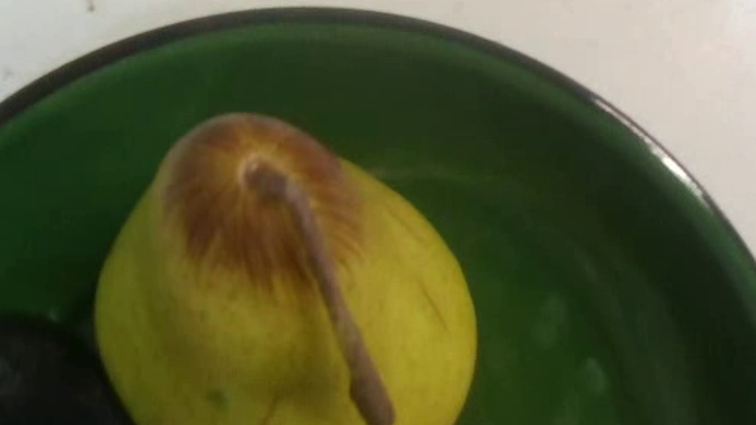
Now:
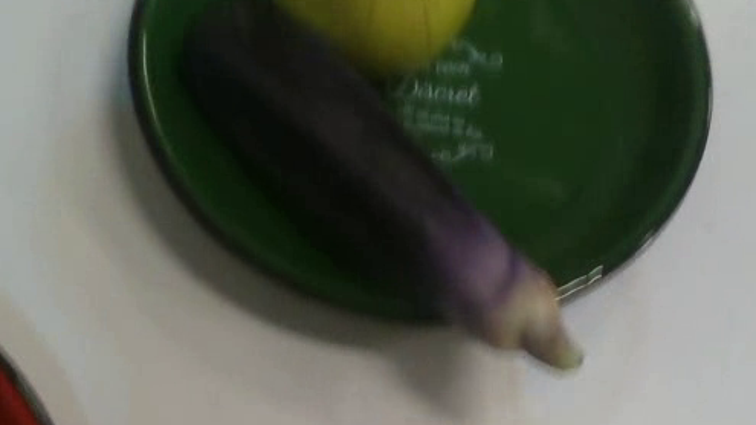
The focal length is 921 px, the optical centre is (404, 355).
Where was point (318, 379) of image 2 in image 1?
out of view
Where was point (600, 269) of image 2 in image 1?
out of view
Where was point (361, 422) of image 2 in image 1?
out of view
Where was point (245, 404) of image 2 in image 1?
out of view
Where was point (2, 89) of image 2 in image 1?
out of view
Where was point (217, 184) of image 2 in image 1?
out of view
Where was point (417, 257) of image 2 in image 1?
out of view
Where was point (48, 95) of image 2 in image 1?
out of view
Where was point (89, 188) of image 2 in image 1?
out of view
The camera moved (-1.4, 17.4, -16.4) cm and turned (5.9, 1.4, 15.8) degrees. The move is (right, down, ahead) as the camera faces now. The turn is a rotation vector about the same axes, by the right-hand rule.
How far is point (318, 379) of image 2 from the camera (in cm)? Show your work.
Match in image 1: out of view, so can't triangulate
Depth ≈ 34.1 cm
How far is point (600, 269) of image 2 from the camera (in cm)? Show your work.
Match in image 1: out of view, so can't triangulate
Depth ≈ 34.1 cm
